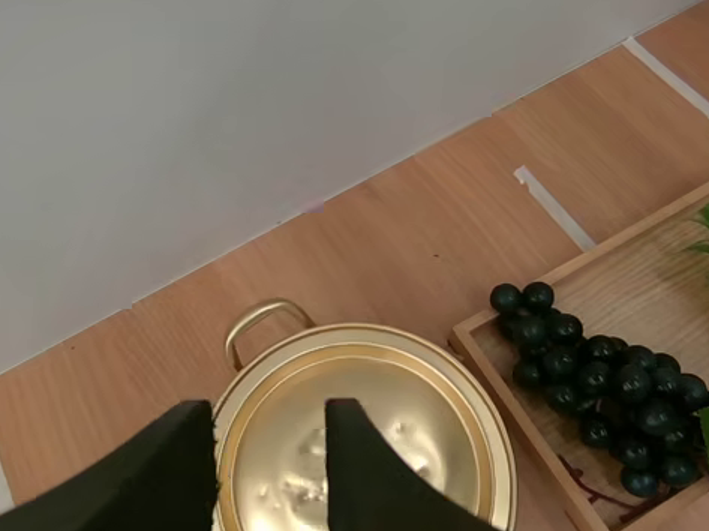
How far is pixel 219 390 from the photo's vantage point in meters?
0.408

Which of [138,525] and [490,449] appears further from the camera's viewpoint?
[490,449]

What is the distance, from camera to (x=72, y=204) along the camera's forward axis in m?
0.330

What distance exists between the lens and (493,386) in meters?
0.374

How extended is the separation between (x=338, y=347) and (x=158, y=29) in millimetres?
191

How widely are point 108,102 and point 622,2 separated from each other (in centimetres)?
40.8

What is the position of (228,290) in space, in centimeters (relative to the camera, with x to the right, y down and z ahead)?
(-9.7, 1.9, 44.4)

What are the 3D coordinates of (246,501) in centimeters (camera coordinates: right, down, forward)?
(-5.8, 12.7, 30.6)

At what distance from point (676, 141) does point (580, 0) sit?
0.452ft

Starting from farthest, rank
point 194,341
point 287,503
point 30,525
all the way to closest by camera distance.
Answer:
1. point 194,341
2. point 287,503
3. point 30,525

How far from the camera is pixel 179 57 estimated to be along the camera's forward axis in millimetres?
291

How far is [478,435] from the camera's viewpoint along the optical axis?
1.035 feet

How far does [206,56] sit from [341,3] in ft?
0.263

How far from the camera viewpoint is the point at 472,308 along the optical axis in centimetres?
42.5

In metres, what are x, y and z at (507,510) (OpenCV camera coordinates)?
(0.078, 0.126, 0.296)

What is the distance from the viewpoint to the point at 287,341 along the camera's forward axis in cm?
33.8

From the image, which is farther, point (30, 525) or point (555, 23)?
point (555, 23)

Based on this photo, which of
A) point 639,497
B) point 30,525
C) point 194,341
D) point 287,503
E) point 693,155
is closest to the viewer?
point 30,525

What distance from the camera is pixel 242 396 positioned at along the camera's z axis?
32.7 centimetres

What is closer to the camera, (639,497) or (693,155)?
(639,497)

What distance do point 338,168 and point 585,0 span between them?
0.225 m

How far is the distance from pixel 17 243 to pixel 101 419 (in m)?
0.143

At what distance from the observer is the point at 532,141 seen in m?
0.488
